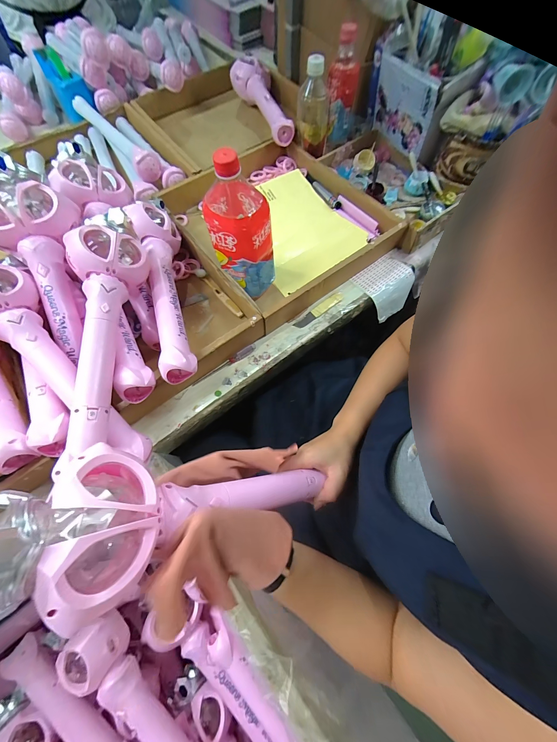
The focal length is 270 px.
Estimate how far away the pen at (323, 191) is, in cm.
60.7
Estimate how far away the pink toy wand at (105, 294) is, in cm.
34.4
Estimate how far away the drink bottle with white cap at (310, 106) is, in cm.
57.9
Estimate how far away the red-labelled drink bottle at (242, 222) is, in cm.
42.6
